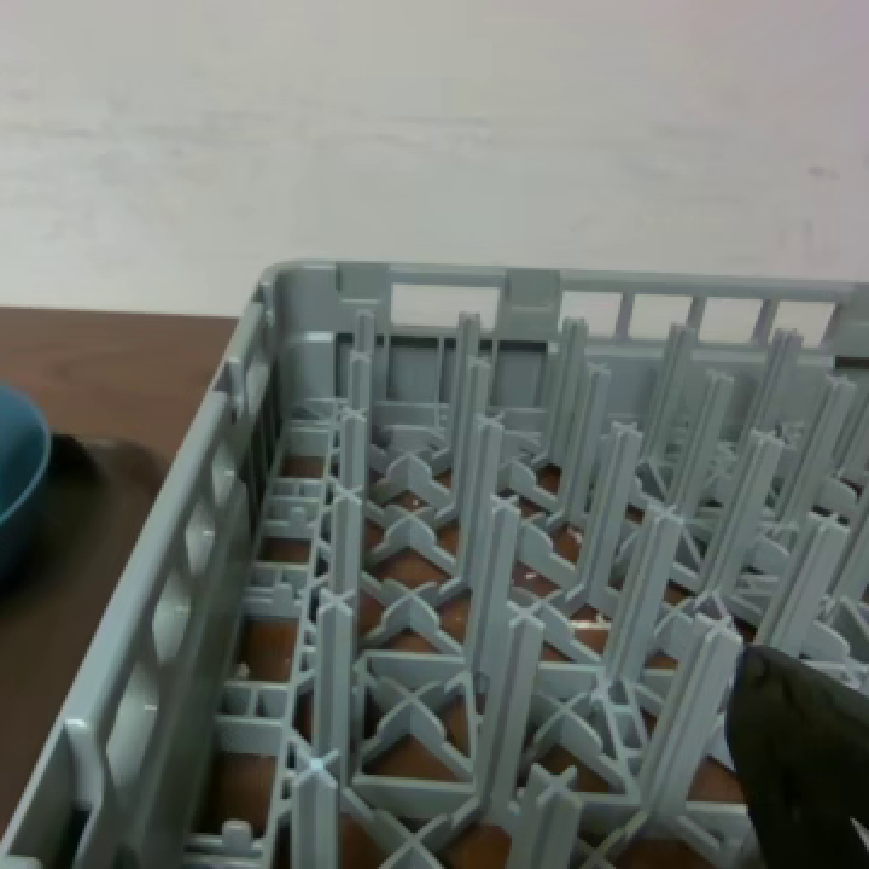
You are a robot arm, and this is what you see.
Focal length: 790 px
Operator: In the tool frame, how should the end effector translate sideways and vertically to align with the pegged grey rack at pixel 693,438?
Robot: 17.8 centimeters to the right / 9.3 centimeters down
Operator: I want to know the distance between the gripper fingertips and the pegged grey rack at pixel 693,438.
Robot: 34.6 centimeters
